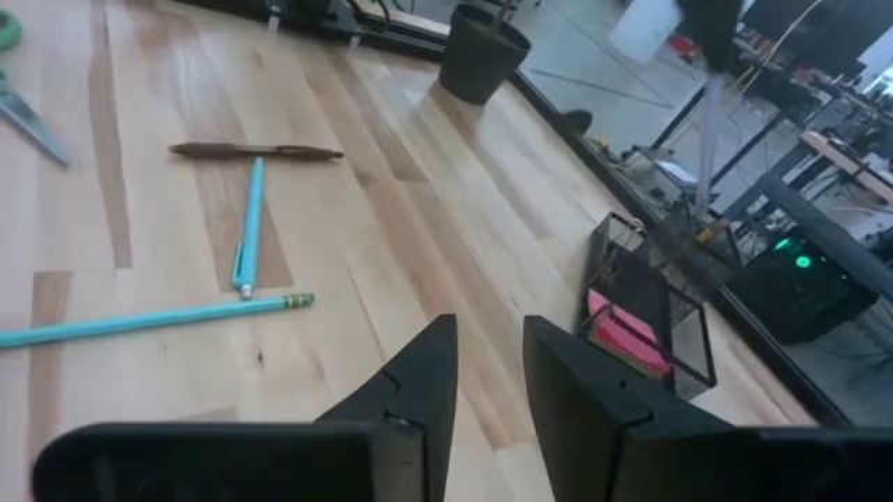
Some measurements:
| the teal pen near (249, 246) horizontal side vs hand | left |
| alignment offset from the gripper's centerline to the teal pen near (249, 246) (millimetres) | left by 145 and down by 47 |
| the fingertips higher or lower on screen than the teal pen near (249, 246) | lower |
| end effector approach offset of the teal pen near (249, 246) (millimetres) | 192 |
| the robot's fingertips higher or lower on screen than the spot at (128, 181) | lower |
